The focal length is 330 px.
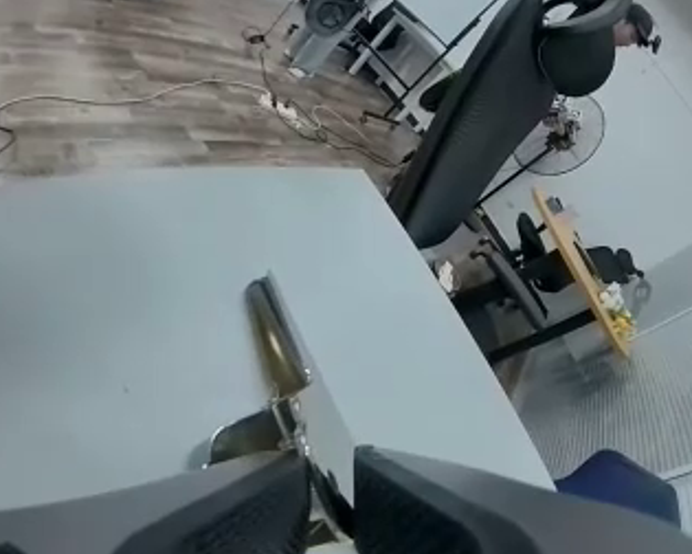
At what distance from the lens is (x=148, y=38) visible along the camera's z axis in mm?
1409

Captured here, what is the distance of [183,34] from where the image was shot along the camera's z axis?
162.5 centimetres

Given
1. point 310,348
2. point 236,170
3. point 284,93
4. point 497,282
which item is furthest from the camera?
point 284,93

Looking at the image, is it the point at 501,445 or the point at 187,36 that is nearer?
the point at 501,445

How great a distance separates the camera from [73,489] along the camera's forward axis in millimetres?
82

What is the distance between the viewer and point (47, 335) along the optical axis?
0.102 m

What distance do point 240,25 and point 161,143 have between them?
5.532 ft

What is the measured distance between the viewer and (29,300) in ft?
0.335

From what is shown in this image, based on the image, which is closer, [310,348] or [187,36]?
[310,348]

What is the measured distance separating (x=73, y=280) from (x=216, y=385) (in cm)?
7.8

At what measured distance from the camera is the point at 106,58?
45.73 inches

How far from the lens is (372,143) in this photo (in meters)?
2.363

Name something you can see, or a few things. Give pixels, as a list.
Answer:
- blade (271, 335)

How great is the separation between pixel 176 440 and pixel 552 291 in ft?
9.097

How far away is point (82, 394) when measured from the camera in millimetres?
101

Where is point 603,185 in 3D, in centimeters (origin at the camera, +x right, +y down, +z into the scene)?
(210.6, -76.0, 232.8)

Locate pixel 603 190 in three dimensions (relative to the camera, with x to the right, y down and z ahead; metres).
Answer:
(2.110, -0.725, 2.336)

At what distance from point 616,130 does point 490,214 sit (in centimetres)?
131.4
